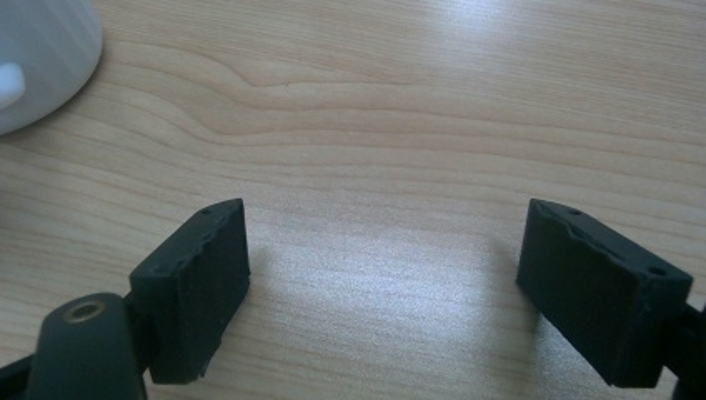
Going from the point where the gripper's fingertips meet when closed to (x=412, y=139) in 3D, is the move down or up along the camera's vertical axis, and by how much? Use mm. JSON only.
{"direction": "up", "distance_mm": 28}

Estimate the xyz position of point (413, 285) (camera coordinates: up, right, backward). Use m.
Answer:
(-0.025, 0.018, -0.103)

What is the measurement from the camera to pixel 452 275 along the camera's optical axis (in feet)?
0.343

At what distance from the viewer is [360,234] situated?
111 mm

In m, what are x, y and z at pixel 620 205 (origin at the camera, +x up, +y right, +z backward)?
(-0.002, 0.086, -0.115)

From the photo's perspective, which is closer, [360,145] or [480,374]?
[480,374]

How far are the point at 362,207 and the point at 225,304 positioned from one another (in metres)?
0.053

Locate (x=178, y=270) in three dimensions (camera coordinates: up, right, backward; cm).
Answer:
(-1.2, -2.9, -6.0)

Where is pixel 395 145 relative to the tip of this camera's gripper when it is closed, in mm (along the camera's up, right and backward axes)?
(25, 6, -14)

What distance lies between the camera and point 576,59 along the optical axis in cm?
14.5

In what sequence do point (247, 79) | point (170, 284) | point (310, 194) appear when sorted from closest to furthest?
point (170, 284)
point (310, 194)
point (247, 79)

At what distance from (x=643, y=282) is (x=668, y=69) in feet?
0.434

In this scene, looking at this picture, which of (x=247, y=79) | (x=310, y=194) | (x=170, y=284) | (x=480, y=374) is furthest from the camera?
(x=247, y=79)

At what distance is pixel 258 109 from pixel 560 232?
106 millimetres

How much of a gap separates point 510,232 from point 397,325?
0.045 m

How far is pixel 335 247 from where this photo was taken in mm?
109

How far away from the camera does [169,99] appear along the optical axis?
0.137 metres

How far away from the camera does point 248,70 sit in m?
0.143

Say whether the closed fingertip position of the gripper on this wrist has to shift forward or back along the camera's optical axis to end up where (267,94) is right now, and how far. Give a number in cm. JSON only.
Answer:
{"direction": "forward", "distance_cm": 2.5}

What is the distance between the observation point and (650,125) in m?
0.129

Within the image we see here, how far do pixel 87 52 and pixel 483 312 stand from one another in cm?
16.4

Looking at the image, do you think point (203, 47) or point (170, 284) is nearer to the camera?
point (170, 284)

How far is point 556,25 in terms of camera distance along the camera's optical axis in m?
0.155

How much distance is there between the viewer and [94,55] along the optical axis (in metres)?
0.137

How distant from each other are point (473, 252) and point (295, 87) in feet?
0.290

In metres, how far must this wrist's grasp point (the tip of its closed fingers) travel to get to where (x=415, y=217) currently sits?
0.011

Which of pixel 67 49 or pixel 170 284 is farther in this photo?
pixel 67 49
